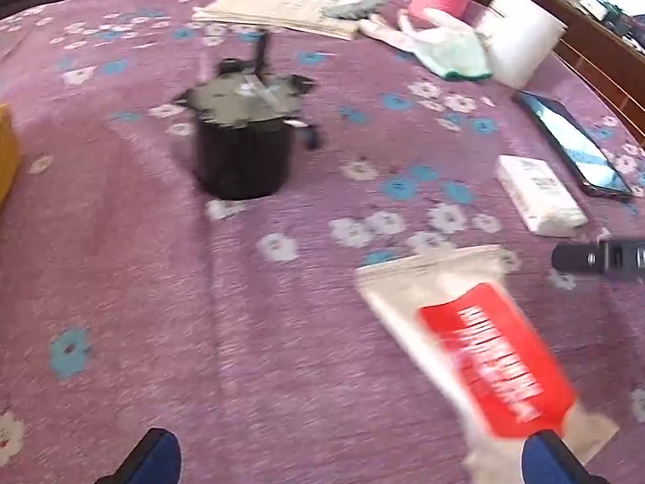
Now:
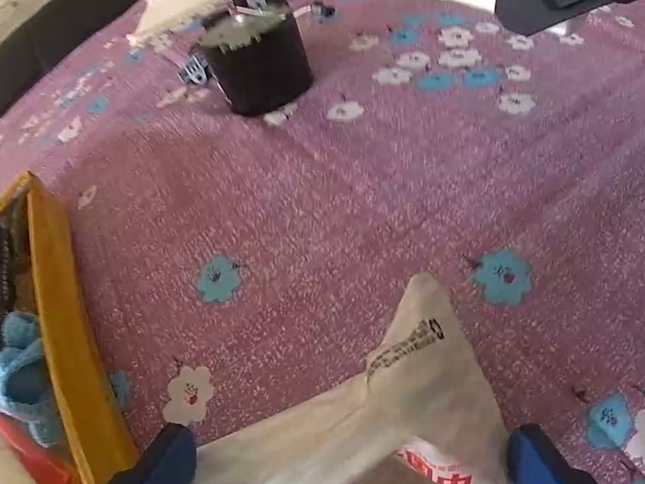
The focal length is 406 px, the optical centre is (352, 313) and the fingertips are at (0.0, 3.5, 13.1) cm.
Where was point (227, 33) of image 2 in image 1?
[226, 96]
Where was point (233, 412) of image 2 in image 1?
[24, 479]
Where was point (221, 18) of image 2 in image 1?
[233, 73]
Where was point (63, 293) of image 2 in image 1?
out of view
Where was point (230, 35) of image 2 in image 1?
[226, 101]
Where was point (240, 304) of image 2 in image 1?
[72, 392]
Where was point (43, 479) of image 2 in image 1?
out of view
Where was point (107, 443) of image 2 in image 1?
out of view
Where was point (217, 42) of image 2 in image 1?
[207, 104]
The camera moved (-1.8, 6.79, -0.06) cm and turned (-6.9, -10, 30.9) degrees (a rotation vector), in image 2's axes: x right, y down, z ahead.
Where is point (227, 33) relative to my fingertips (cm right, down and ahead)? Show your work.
Same point in image 1: (226, 96)
Lens distortion: too large to triangulate
Depth by eye ≈ 18.1 cm
Right of the camera ≈ -7.1 cm
Down from the camera ≈ -15.8 cm
From the fingertips = (right, down, depth) - fingertips = (-7.1, -15.8, 18.1) - (0.0, 3.5, 13.1) = (-7.1, -19.3, 5.0) cm
If I closed now, would that point be between the fingertips? no
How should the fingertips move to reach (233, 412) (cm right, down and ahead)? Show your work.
Same point in image 1: (24, 479)
Lens distortion: too large to triangulate
Depth by eye ≈ 14.0 cm
Right of the camera ≈ -4.3 cm
Down from the camera ≈ 3.6 cm
From the fingertips = (right, down, depth) - fingertips = (-4.3, 3.6, 14.0) - (0.0, 3.5, 13.1) = (-4.3, 0.1, 0.9) cm
If I closed now, would that point be between the fingertips? maybe
